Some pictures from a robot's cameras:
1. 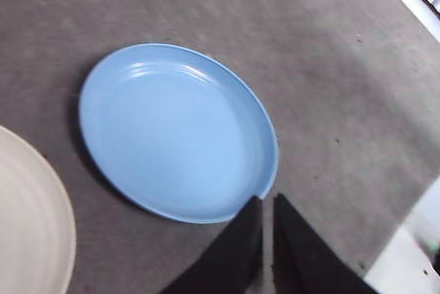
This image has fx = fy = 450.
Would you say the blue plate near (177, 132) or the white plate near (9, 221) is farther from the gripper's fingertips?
blue plate
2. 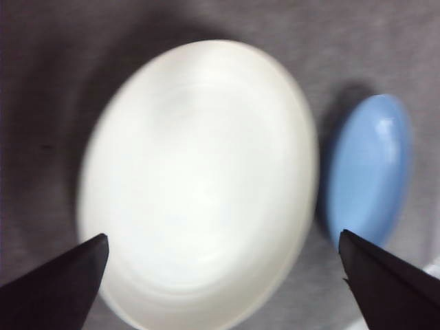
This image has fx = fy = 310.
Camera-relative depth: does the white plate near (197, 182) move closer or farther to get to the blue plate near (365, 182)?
farther
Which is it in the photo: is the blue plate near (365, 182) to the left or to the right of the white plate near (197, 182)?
right
